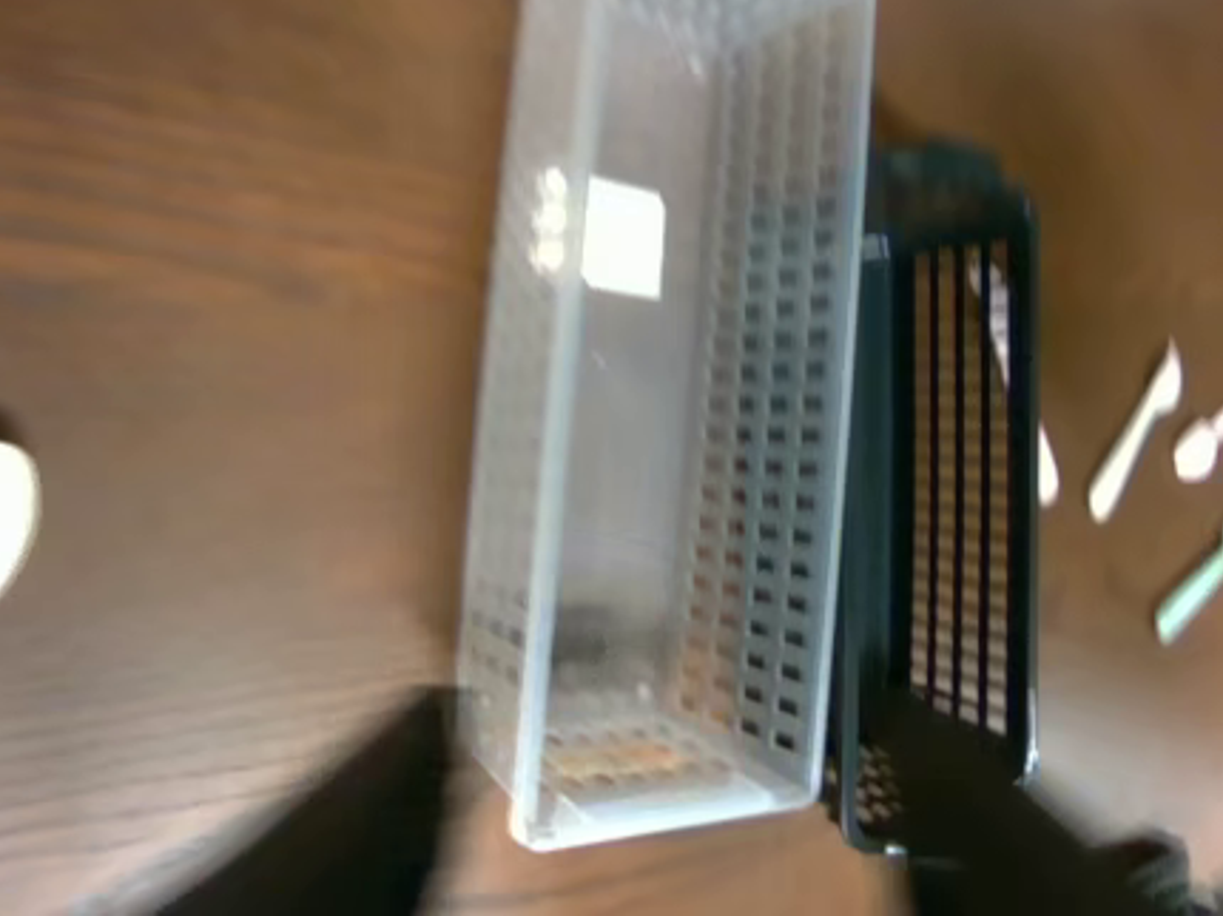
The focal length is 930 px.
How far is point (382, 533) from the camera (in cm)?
35.2
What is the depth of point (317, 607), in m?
0.34
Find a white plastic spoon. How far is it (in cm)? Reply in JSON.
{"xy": [1207, 433], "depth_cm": 71.2}
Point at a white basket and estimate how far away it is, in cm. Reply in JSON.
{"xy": [664, 405], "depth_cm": 41.8}
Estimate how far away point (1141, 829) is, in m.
0.65
